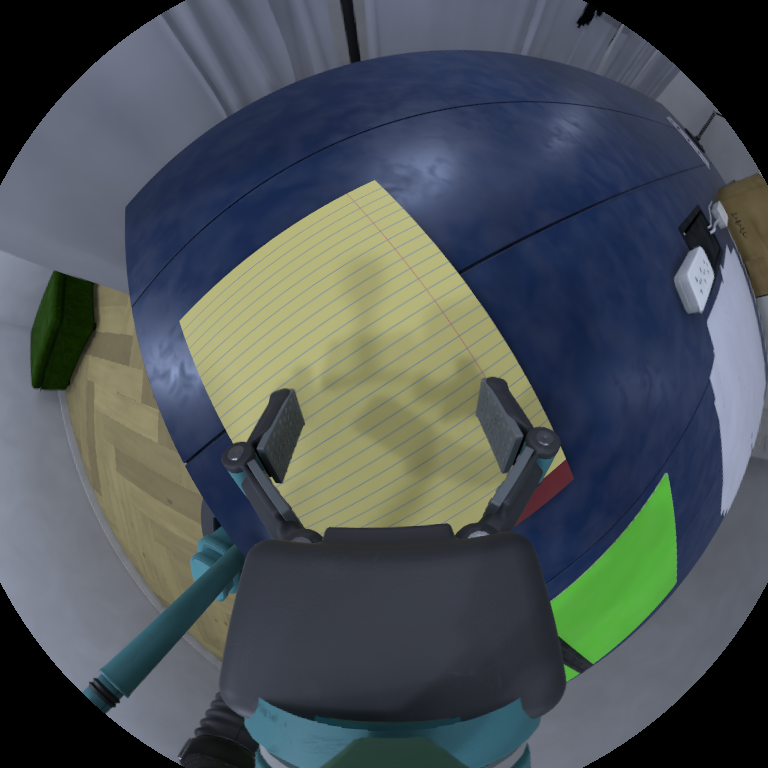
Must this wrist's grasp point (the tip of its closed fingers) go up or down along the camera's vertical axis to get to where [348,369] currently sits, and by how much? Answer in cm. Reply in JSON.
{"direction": "up", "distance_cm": 1.9}

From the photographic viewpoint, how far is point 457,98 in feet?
0.582

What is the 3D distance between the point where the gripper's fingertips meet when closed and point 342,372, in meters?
0.049

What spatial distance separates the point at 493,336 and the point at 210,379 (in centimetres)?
21.6

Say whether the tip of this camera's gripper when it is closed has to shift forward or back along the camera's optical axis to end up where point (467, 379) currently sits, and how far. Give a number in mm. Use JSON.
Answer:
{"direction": "forward", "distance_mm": 32}

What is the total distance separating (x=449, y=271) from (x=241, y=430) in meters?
0.192

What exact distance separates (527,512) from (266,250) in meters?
0.292

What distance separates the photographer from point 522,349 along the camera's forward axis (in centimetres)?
17.4

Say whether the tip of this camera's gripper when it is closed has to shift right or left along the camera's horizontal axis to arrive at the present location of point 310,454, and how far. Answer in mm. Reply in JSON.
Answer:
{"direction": "left", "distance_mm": 53}

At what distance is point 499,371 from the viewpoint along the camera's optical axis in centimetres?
16.7

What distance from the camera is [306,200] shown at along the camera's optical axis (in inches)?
7.18

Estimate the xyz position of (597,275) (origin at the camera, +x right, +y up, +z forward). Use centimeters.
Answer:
(20.0, 10.1, 17.1)

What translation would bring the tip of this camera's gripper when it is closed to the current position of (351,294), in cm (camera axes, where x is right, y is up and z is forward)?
(-2.5, 7.1, 3.6)

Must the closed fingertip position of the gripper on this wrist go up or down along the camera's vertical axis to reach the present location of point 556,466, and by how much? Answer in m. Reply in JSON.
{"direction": "down", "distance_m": 0.055}

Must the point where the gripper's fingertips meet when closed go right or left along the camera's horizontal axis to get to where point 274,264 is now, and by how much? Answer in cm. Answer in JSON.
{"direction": "left", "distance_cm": 8.7}

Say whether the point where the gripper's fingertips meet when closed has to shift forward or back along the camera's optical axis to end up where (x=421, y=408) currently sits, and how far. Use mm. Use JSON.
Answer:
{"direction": "forward", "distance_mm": 33}

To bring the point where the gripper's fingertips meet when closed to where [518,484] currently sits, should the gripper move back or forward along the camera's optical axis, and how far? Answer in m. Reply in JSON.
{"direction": "back", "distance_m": 0.063}

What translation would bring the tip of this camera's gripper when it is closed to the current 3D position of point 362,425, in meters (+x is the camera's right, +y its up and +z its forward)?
(-0.017, -0.018, 0.035)

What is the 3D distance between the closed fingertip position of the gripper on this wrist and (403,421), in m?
0.038

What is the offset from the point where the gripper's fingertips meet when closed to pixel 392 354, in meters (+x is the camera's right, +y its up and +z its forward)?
(0.003, 0.029, 0.034)
